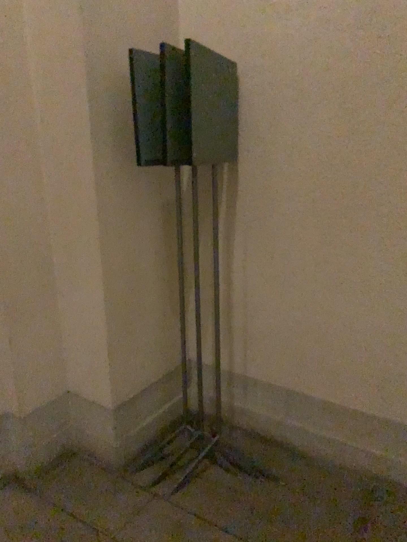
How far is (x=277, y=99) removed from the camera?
73.8 inches

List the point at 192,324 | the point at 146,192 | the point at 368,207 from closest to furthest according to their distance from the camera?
the point at 368,207
the point at 146,192
the point at 192,324

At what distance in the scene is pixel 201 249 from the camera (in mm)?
2225

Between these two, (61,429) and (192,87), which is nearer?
(192,87)

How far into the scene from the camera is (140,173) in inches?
79.0

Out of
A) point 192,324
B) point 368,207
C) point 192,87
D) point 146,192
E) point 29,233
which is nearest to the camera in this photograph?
point 192,87

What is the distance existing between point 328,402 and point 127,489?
3.24ft

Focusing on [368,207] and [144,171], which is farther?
[144,171]

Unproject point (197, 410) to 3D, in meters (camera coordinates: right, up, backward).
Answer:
(-0.03, -0.81, -2.49)

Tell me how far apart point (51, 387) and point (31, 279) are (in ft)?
1.77

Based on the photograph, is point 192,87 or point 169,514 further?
point 169,514

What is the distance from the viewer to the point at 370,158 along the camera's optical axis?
5.65ft

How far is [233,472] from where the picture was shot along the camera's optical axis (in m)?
2.07

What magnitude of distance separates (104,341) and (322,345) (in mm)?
975

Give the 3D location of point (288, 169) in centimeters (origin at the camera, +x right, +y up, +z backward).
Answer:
(37, 41, -192)

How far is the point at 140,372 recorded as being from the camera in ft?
7.17

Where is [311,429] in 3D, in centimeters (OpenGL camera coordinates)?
(52, -79, -215)

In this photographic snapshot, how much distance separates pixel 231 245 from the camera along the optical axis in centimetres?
217

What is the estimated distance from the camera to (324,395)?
81.8 inches

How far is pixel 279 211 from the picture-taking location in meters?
1.99

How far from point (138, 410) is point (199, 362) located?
42 cm

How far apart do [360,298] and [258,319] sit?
51cm

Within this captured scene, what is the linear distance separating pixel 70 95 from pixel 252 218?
3.04 feet
